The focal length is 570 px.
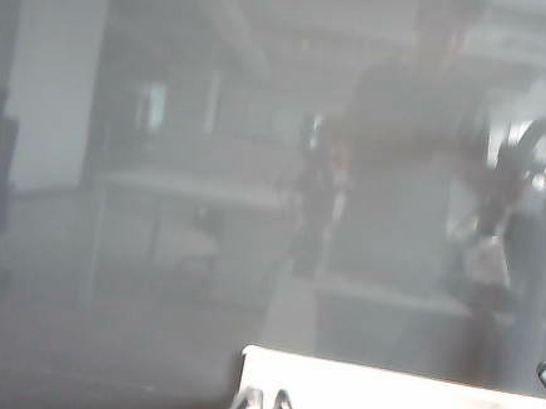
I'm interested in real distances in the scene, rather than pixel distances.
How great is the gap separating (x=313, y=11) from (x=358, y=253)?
0.275 metres

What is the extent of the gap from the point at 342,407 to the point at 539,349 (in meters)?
0.235

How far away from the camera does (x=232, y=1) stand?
0.623 metres

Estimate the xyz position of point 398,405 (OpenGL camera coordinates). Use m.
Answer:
(0.141, -0.225, -0.638)

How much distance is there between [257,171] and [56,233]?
23.3 centimetres

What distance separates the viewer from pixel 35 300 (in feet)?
2.195

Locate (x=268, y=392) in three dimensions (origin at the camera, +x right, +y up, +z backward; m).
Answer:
(-0.004, -0.210, -0.650)

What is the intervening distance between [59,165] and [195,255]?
180 mm

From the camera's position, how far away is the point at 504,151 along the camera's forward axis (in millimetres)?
619

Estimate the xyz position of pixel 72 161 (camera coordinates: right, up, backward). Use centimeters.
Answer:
(-22.1, 4.8, -65.2)

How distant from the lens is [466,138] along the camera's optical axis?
62.1cm

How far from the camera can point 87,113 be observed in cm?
64.6

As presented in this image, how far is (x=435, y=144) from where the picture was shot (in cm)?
62.4

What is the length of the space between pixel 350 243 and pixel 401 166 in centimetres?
10.4

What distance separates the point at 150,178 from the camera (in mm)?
648

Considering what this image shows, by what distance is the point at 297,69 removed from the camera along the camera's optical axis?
0.626 m

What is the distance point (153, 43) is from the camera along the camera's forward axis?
0.634 m

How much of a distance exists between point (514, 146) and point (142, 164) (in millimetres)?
417
